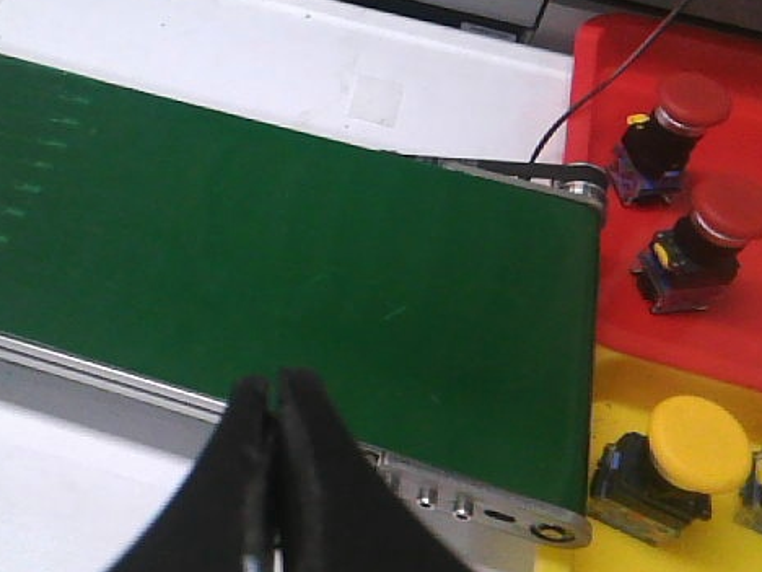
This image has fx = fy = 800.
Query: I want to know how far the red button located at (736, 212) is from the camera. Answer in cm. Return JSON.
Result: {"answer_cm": 37.0}
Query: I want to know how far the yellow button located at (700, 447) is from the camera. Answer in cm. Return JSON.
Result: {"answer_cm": 30.3}
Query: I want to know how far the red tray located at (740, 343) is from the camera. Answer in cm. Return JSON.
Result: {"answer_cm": 41.7}
